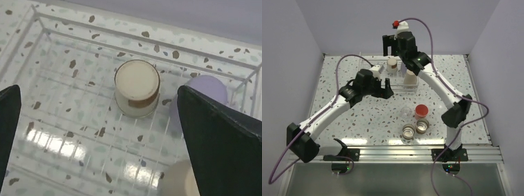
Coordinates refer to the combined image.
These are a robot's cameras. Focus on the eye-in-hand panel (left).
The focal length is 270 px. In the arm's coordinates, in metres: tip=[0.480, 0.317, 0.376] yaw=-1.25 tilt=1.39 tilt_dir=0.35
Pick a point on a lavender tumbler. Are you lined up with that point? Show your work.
Lavender tumbler: at (210, 86)
Going straight down, the gripper lands at: (124, 173)
Gap right in the picture ≈ 0.125 m
Gap up in the picture ≈ 0.091 m
Picture right, in the arm's axes = (cos(yaw), sin(yaw)) = (cos(-1.25), sin(-1.25)) = (0.315, -0.949)
Picture up, in the arm's axes = (-sin(yaw), cos(yaw)) = (0.949, 0.315)
Move = gap right × picture right + gap up × picture up = 0.125 × (0.315, -0.949) + 0.091 × (0.949, 0.315) = (0.126, -0.090) m
Goal = tip + move = (0.480, 0.317) + (0.126, -0.090) = (0.606, 0.227) m
Length of the move = √(0.126² + (-0.090)²) = 0.155 m
Lined up (within 0.02 m)? 0.155 ≥ 0.02, so no
